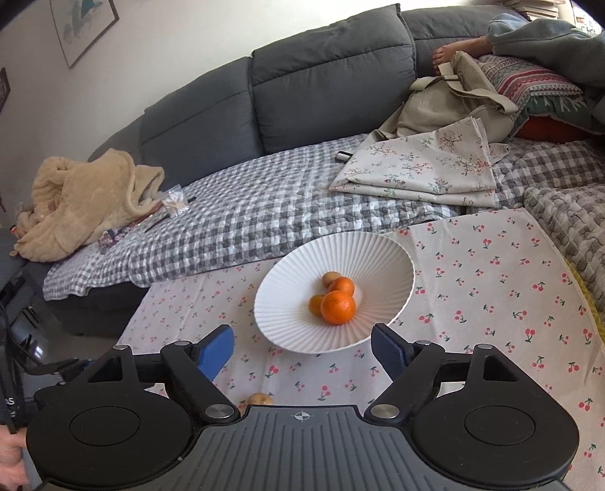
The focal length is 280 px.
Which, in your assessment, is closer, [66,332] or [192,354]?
[192,354]

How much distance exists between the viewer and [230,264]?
54.3cm

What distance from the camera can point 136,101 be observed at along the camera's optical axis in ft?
3.674

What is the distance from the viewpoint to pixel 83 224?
98.5cm

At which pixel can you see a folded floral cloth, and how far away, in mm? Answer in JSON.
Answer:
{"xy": [426, 166], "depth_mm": 487}

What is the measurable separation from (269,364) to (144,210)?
0.915 metres

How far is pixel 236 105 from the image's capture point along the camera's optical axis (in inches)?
35.63

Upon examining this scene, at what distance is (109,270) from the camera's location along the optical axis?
2.342ft

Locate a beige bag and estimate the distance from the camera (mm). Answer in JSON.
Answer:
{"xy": [453, 98], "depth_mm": 526}

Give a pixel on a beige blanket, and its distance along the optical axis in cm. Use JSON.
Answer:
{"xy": [86, 196], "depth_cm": 96.3}

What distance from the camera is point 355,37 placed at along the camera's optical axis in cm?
68.8

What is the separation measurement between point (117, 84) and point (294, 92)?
1.104m

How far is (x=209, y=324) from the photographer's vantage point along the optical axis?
0.443m

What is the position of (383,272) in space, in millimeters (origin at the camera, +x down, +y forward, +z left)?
(14, 365, -106)

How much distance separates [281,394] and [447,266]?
0.273 meters

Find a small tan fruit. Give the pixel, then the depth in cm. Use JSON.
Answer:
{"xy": [259, 398], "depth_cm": 28.4}

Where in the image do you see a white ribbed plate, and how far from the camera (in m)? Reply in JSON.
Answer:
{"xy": [378, 250], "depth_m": 0.389}

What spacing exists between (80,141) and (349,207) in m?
1.858

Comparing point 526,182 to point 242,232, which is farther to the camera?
point 242,232

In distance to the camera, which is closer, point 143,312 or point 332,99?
point 143,312

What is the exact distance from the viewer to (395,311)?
11.46 inches

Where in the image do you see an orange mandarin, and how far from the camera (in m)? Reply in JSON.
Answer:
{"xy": [338, 306], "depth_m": 0.320}

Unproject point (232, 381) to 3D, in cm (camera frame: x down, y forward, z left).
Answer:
(15.6, 33.5, 9.1)
